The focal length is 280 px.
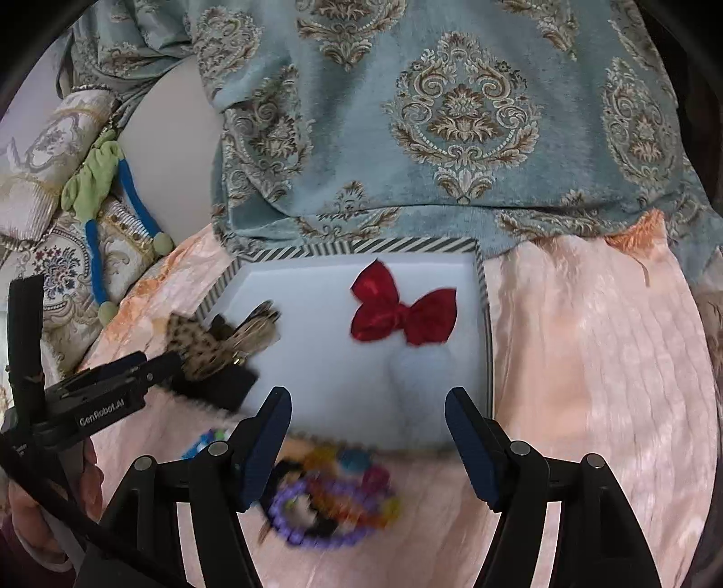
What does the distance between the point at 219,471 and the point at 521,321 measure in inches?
9.42

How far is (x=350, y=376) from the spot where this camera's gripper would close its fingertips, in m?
0.12

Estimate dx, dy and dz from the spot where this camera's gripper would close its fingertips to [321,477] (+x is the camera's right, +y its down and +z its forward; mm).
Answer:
(-32, 76, 48)

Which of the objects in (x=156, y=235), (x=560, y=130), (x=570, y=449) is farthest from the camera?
(x=156, y=235)

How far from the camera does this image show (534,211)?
309 millimetres

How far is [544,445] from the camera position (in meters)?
0.16

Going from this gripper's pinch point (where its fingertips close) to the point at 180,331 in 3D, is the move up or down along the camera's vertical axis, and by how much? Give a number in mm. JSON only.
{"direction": "up", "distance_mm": 27}

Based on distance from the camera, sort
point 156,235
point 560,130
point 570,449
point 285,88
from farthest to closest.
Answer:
point 156,235, point 285,88, point 560,130, point 570,449

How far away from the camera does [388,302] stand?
26.2 cm

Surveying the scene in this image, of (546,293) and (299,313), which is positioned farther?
(299,313)

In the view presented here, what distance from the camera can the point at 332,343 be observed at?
27.4 cm

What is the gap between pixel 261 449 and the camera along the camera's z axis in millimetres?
78

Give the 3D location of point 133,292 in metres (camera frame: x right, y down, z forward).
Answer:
(-0.505, -0.062, 0.453)

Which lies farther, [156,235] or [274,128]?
[156,235]

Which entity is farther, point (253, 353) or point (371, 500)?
point (253, 353)

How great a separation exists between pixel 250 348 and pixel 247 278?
15.6cm

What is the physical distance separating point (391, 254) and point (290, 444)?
23.2 centimetres

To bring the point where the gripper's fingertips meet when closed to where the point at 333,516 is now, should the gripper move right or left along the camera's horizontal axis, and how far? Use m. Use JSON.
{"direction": "left", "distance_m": 0.022}

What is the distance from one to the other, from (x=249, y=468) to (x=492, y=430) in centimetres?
7.8

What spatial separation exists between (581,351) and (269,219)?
50.5 centimetres

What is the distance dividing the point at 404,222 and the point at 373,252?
0.262 ft

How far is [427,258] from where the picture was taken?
1.025 feet

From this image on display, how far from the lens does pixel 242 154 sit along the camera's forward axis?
14.56 inches

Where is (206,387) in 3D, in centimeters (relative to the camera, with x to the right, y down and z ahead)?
(-14.9, 6.3, 22.8)

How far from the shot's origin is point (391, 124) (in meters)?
0.32

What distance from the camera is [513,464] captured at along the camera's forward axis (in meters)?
0.07

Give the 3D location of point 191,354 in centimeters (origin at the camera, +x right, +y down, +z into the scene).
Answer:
(-16.0, 3.0, 22.1)
